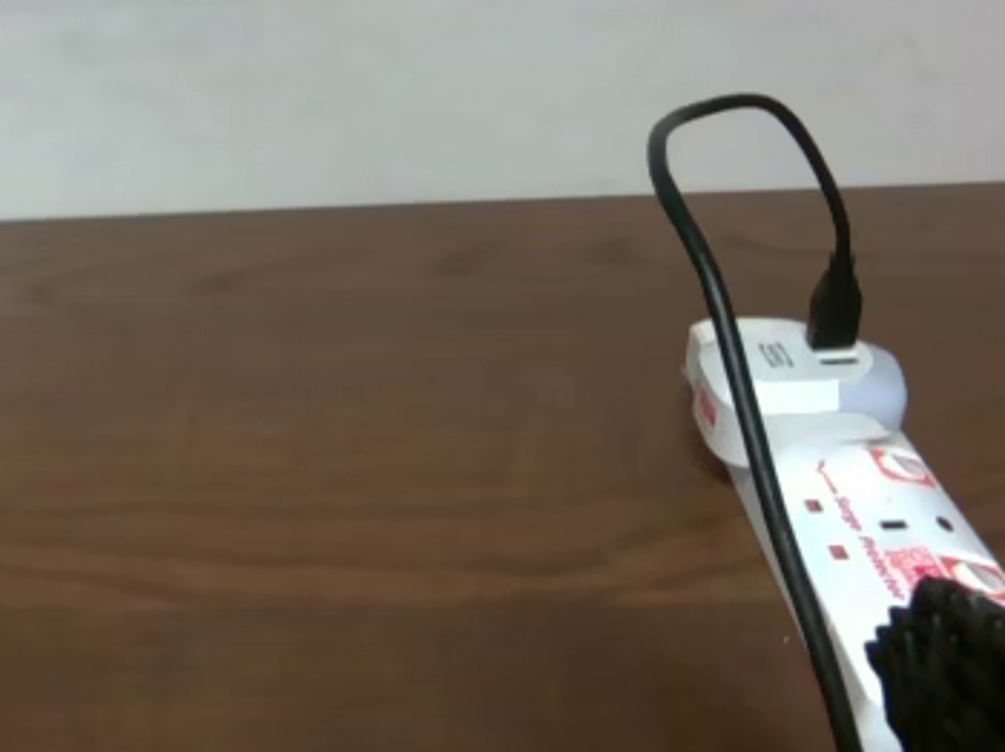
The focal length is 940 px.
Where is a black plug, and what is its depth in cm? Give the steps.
Location: (837, 288)
Edges: (834, 256), (834, 348)
Apparent size = 348 - 256 = 92 px
True size ≈ 3.3 cm
Depth = focal length * true size / apparent size = 940 * 3.3 / 92 = 33.7 cm
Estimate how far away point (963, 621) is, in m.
0.084
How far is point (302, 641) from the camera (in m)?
0.309
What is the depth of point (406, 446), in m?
0.397
